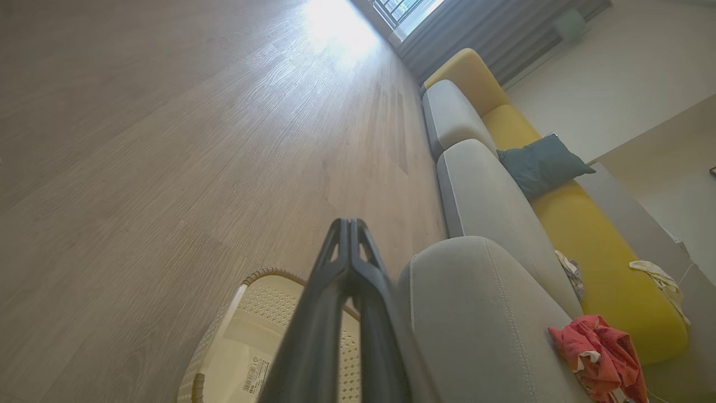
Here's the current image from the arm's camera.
- Depth to the spot at x=548, y=36, please. I need it in centimeters. A rough figure will do.
- It's roughly 302 centimeters from the lens.
- Estimate depth: the spot at x=650, y=281. I need it in centimeters. A rough figure will do.
- Roughly 115 centimeters from the viewpoint.
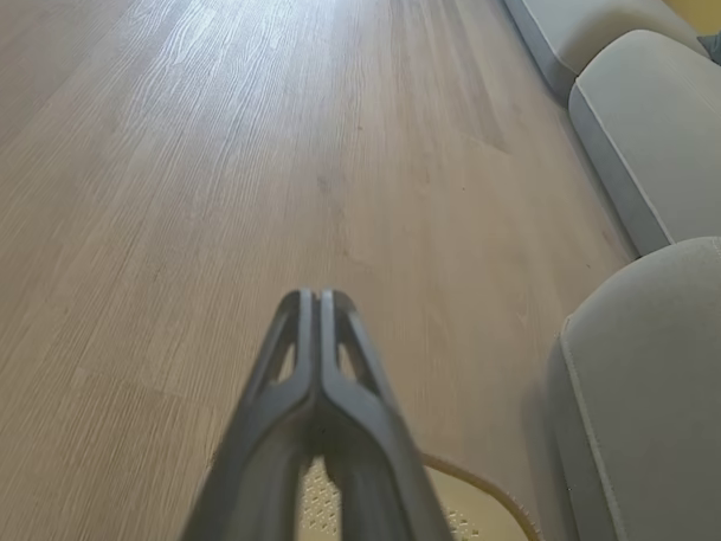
- Depth to the spot at x=620, y=359, please. I need it in centimeters. A rough figure will do.
- It's roughly 68 centimeters from the lens.
- Estimate depth: the spot at x=121, y=437. I need it in centimeters. A rough figure will do.
- Roughly 53 centimeters from the viewpoint.
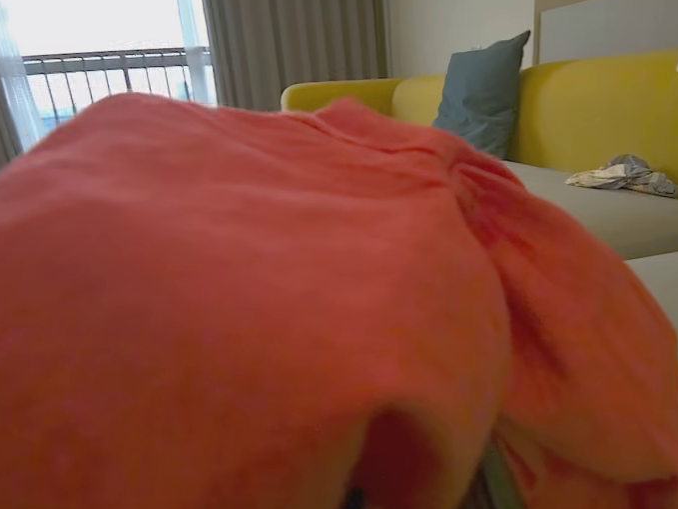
- Depth to the spot at x=303, y=46, please. I need it in centimeters. A rough figure will do.
- It's roughly 350 centimeters from the lens.
- Estimate depth: the spot at x=560, y=115. I need it in centimeters. A rough figure will do.
- Roughly 140 centimeters from the viewpoint.
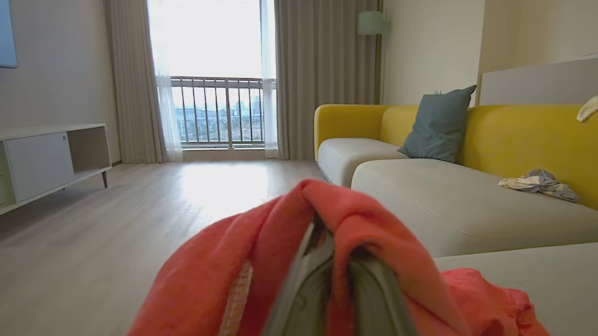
- Depth to the spot at x=479, y=74, please. I need it in centimeters. A rough figure will do.
- It's roughly 192 centimeters from the lens.
- Estimate depth: the spot at x=509, y=193. I need it in centimeters. A rough figure will do.
- Roughly 96 centimeters from the viewpoint.
